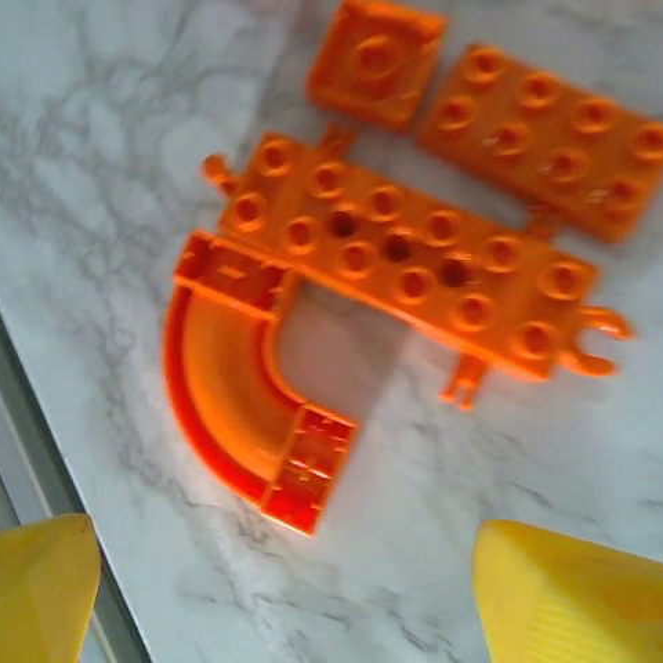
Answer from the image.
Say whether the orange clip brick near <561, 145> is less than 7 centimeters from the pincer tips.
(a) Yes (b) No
b
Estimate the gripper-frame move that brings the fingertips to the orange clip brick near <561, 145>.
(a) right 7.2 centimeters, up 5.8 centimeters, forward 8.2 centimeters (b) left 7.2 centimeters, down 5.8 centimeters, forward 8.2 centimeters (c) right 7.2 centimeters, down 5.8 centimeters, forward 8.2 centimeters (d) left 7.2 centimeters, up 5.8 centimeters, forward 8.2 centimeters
a
